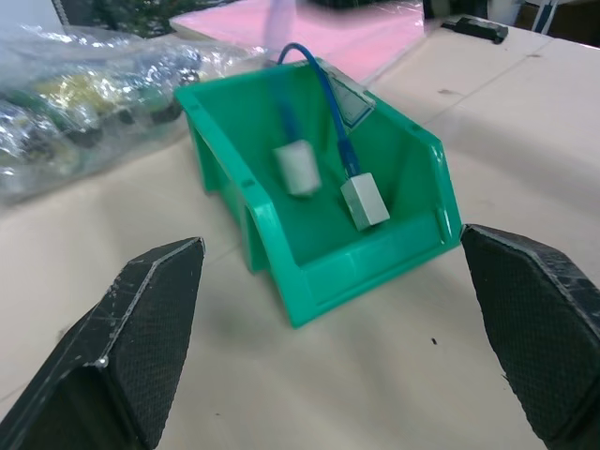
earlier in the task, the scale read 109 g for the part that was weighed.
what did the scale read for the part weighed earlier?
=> the scale read 109 g.
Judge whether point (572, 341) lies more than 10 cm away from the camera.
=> No.
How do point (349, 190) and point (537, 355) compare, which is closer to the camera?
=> Point (537, 355).
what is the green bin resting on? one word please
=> table
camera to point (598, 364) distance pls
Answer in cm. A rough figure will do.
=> 6 cm.
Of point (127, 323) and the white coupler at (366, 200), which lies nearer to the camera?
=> Point (127, 323).
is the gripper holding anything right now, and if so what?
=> nothing, it looks empty
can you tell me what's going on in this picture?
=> an open gripper is in front of a green plastic bin holding white block-shaped pieces with blue cables, with a clear plastic bag and a pink sheet behind it.
